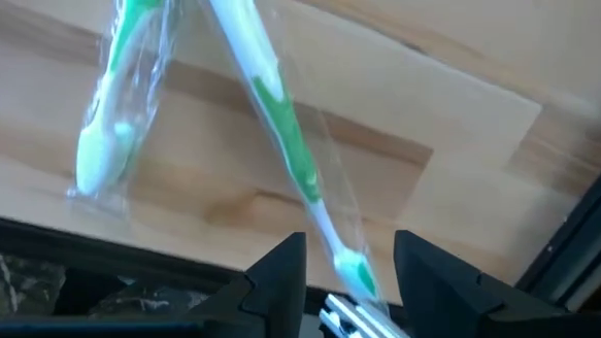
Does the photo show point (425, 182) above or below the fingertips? above
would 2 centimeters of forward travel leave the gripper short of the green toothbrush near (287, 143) yep
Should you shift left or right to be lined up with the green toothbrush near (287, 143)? left
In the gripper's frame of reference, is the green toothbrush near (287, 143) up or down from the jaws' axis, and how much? up 2.4 centimeters
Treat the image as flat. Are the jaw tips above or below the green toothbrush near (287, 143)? below
